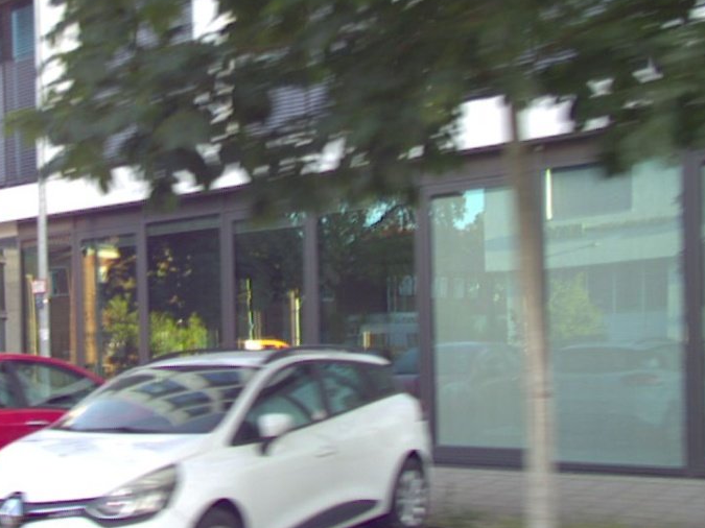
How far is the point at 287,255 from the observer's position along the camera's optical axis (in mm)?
20668

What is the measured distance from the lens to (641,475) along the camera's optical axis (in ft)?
36.1

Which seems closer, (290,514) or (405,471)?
(290,514)

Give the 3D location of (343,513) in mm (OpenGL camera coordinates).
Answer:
(-59, -1625, -7063)

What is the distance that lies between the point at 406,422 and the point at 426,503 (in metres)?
0.67

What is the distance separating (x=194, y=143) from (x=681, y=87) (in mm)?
2167

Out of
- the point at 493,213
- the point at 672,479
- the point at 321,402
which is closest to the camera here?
the point at 321,402

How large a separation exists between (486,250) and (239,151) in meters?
34.7

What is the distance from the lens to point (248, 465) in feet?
19.7

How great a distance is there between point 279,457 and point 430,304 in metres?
6.00

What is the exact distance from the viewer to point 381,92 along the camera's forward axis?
4622mm

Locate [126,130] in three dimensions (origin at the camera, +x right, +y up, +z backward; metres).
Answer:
(-1.06, 0.62, -4.92)

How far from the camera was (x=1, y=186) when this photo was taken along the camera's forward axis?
15.5 metres

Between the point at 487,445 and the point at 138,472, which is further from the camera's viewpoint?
the point at 487,445

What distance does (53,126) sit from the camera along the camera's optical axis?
15.8 ft

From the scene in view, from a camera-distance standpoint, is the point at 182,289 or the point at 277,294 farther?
the point at 277,294

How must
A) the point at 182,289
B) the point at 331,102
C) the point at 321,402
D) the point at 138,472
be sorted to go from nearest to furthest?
the point at 331,102
the point at 138,472
the point at 321,402
the point at 182,289

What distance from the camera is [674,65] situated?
16.7 ft

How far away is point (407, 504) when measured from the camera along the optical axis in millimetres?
7917

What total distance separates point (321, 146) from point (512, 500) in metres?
4.95

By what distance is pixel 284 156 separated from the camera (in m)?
5.48

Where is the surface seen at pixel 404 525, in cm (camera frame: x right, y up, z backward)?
(38, -186, -779)

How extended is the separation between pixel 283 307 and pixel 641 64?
1629 cm
